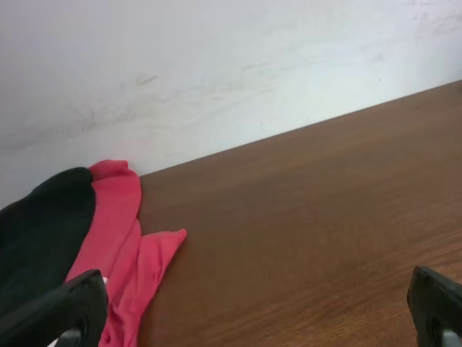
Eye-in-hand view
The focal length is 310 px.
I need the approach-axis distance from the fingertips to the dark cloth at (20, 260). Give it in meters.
I'd say 0.241 meters.
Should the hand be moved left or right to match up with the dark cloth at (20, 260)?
left
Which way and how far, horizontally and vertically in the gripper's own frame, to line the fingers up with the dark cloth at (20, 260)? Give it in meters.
The gripper should go 0.312 meters left and 0.207 meters down.
